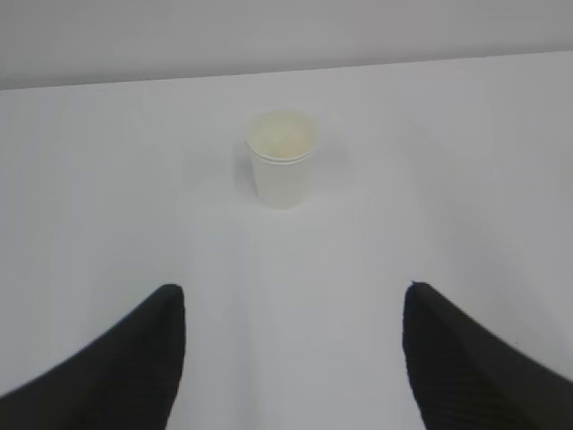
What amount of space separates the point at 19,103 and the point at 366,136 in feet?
1.447

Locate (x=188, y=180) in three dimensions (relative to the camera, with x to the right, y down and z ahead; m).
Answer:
(-0.109, -0.022, 0.491)

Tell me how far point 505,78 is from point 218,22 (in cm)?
40.7

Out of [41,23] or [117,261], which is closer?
[117,261]

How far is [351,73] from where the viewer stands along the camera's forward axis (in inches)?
24.67

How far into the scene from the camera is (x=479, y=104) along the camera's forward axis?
1.940ft

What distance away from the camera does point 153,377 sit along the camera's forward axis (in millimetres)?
94

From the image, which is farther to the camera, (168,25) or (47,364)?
(168,25)

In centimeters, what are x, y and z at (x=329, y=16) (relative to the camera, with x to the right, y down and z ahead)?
(5.8, -25.0, 60.2)

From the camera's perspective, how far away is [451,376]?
0.294ft

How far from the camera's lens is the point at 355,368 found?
1.199ft

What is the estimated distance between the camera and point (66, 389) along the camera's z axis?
0.236ft

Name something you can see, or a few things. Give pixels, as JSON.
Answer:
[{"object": "cup", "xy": [283, 159]}]

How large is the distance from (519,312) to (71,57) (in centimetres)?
61.7

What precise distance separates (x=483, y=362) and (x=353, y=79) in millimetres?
577

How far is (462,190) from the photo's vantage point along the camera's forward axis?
0.492m

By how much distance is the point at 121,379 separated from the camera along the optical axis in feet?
0.269

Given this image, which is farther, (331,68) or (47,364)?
(331,68)
